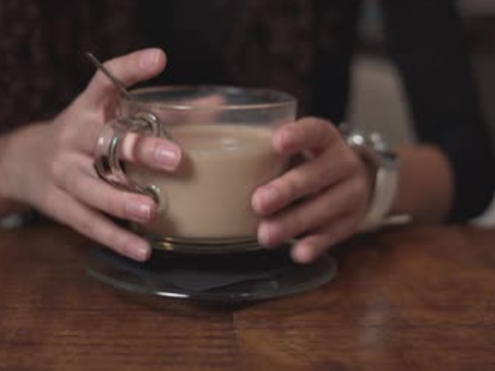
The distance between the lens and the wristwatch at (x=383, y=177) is 89.2 centimeters.
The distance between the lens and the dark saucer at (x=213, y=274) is 76.9 centimeters.
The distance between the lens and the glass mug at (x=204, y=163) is 75.9 centimeters.
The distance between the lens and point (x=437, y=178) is 105.7 centimeters.
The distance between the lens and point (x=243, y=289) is 75.8 centimeters.
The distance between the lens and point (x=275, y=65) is 116.2 centimeters.
